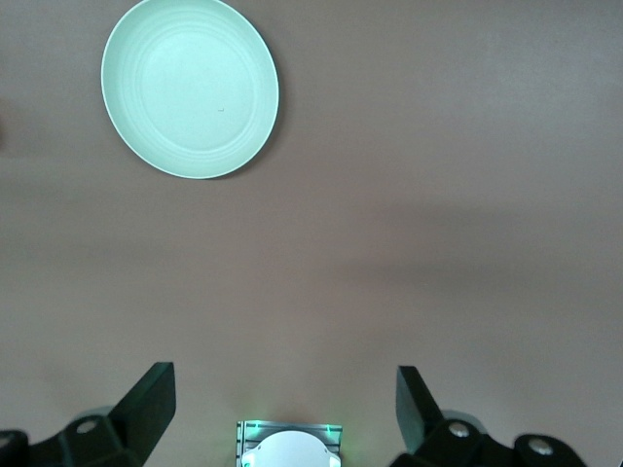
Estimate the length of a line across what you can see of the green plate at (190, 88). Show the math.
Real size ≈ 22.7 cm
Edge pixels: (101, 89), (278, 89)
Apparent size = 278 - 101 = 177 px
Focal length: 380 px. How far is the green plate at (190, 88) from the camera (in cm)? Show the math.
Distance = focal length · real size / apparent size = 380 · 22.7 / 177 = 48.7 cm
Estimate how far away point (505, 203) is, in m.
0.570
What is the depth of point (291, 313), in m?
0.621
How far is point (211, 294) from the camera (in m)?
0.606
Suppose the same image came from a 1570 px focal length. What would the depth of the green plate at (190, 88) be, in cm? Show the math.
Distance = focal length · real size / apparent size = 1570 · 22.7 / 177 = 201.4 cm
